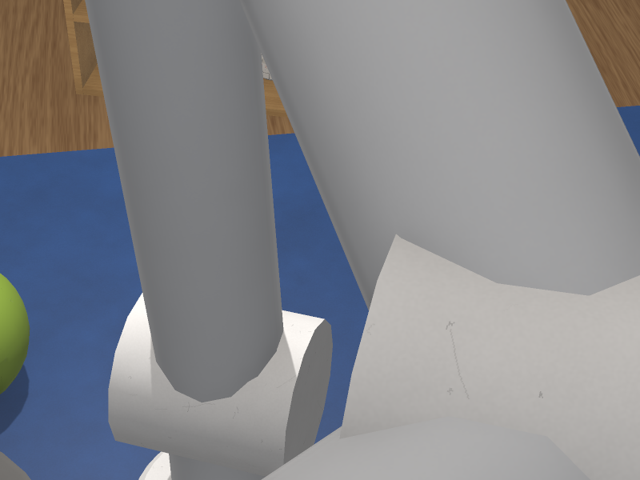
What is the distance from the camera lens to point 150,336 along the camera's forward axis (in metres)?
0.529

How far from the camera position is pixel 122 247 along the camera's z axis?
2.584 feet

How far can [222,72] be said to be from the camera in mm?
404

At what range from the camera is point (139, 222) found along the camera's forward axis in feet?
1.498

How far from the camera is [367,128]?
0.212 m

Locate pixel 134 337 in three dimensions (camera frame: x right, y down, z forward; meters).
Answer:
(-0.075, 0.039, 0.530)

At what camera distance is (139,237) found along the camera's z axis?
464 millimetres

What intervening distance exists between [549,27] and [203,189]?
9.17 inches

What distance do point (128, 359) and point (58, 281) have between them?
251mm

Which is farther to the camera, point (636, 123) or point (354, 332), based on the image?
point (636, 123)

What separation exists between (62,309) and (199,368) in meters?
0.262

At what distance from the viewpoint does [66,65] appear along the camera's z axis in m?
2.371

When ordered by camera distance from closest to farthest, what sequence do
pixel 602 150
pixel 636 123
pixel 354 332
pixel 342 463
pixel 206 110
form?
pixel 342 463, pixel 602 150, pixel 206 110, pixel 354 332, pixel 636 123

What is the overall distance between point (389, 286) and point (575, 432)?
3.5 cm

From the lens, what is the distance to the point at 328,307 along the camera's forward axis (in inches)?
29.45

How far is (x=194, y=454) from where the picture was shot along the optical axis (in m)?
0.536

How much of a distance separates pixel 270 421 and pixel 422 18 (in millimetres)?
324

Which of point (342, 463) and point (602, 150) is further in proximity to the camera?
point (602, 150)

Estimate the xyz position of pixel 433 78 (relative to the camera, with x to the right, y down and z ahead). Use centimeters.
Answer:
(1.8, -2.5, 20.7)

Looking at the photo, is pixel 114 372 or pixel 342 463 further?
pixel 114 372

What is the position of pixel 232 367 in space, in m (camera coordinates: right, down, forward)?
(-0.034, 0.049, 0.505)

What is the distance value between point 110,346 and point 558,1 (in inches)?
21.10

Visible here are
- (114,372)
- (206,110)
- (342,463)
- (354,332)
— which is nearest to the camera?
(342,463)
